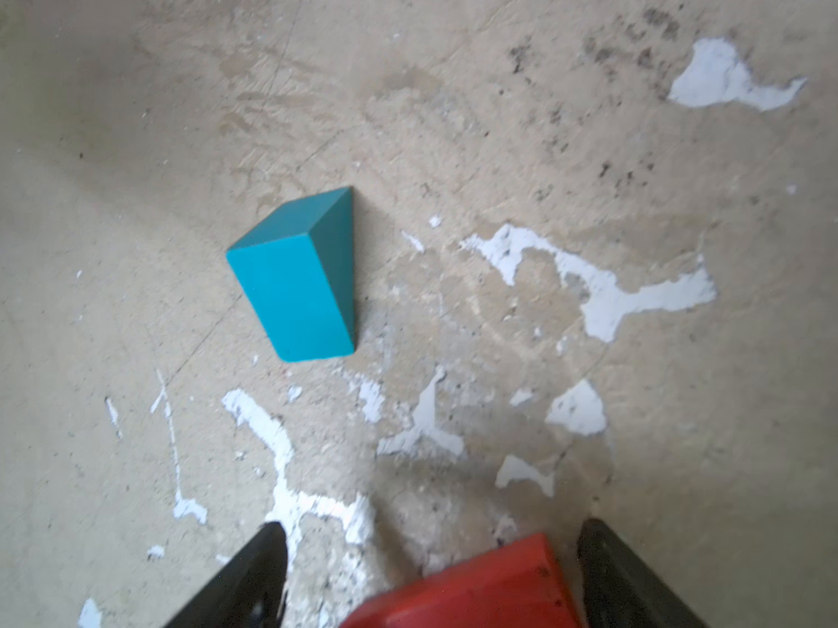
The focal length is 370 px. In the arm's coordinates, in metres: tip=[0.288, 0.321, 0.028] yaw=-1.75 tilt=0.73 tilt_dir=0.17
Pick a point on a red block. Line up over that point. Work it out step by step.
Red block: pixel (492, 613)
Going straight down, the gripper lands at: (442, 526)
Error right in the image ≈ 0.015 m
Error up in the image ≈ -0.012 m
Image right, in the arm's axes = (cos(yaw), sin(yaw)) = (cos(-1.75), sin(-1.75)) = (-0.178, -0.984)
Image up, in the arm's axes = (-sin(yaw), cos(yaw)) = (0.984, -0.178)
Move = error right × image right + error up × image up = 0.015 × (-0.178, -0.984) + (-0.012) × (0.984, -0.178) = (-0.014, -0.013) m
Target = tip + move = (0.288, 0.321) + (-0.014, -0.013) = (0.274, 0.308) m
Length of the move = √((-0.014)² + (-0.013)²) = 0.019 m
Lined up already (within 0.02 m)? 0.019 < 0.02, so yes
